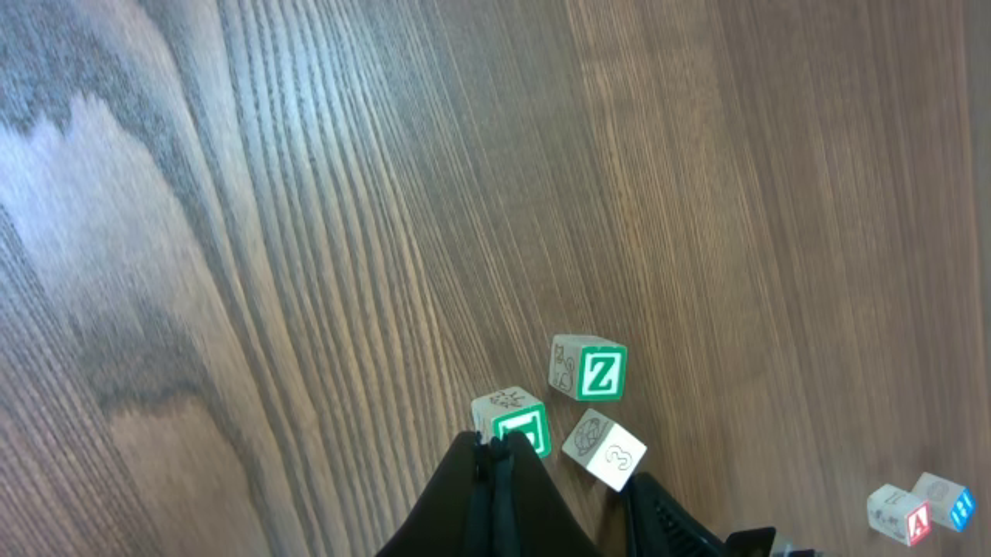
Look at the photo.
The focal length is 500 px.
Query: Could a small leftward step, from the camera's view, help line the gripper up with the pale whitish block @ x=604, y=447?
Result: no
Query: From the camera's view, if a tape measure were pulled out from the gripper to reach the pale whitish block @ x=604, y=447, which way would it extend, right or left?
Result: right
